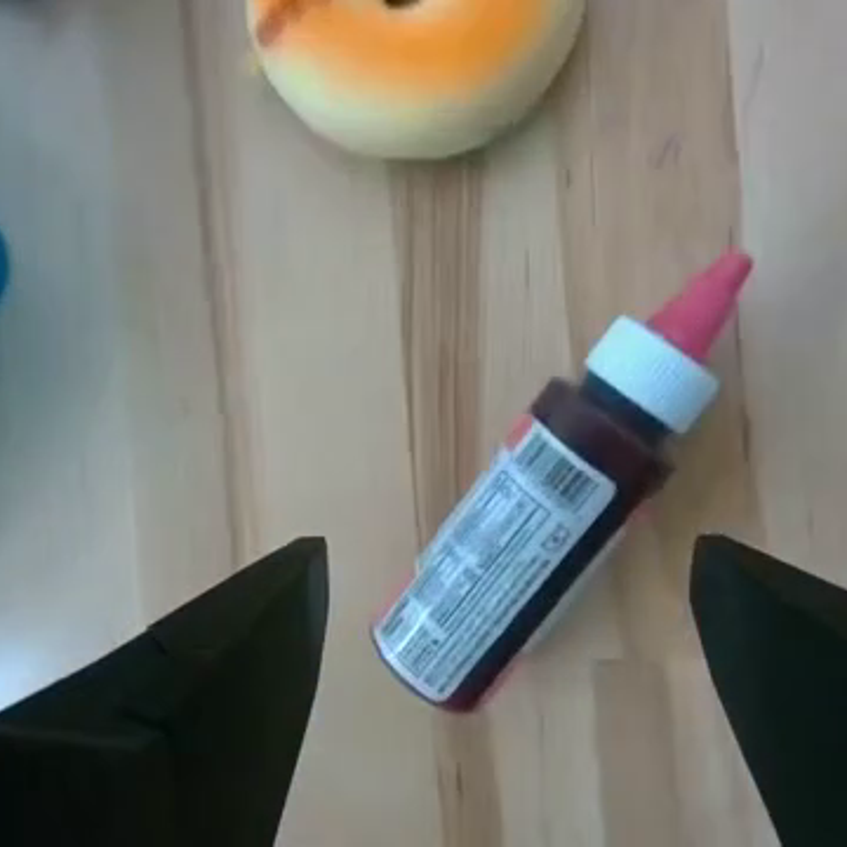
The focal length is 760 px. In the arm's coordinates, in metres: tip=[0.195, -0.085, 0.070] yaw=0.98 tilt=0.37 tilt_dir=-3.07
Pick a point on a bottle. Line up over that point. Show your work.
Bottle: pixel (535, 525)
Where the gripper would land: (546, 514)
Gap right in the picture ≈ -0.002 m
Gap up in the picture ≈ -0.003 m
Picture right, in the arm's axes = (cos(yaw), sin(yaw)) = (cos(0.98), sin(0.98)) = (0.557, 0.830)
Picture up, in the arm's axes = (-sin(yaw), cos(yaw)) = (-0.830, 0.557)
Move = gap right × picture right + gap up × picture up = -0.002 × (0.557, 0.830) + (-0.003) × (-0.830, 0.557) = (0.001, -0.003) m
Goal = tip + move = (0.195, -0.085) + (0.001, -0.003) = (0.196, -0.088) m
Length of the move = √(0.001² + (-0.003)²) = 0.003 m
Lined up before moving (within 0.02 m)? 0.003 < 0.02, so yes
